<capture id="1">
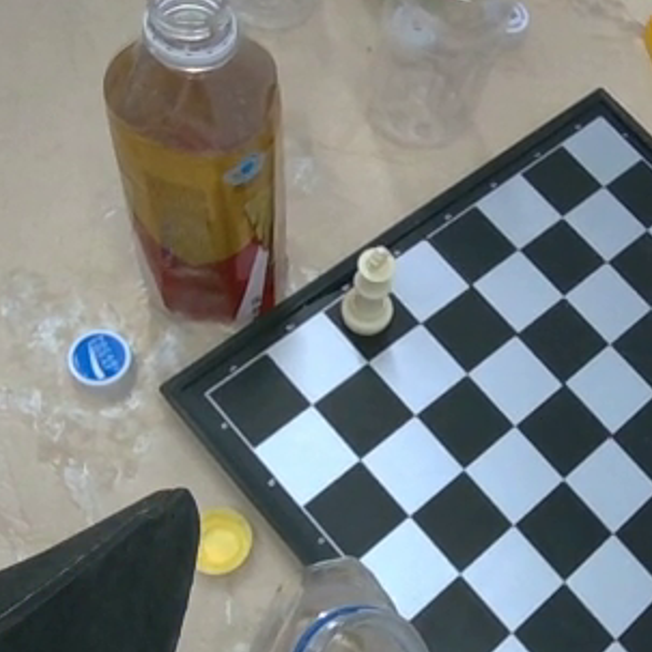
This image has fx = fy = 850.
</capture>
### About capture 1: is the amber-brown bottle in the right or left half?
Left.

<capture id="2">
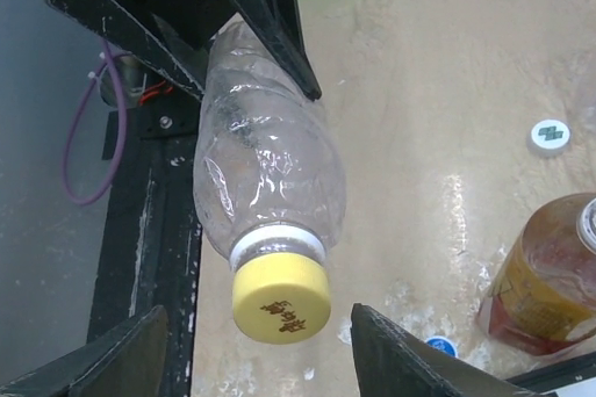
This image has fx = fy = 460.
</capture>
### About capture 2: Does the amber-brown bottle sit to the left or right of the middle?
Right.

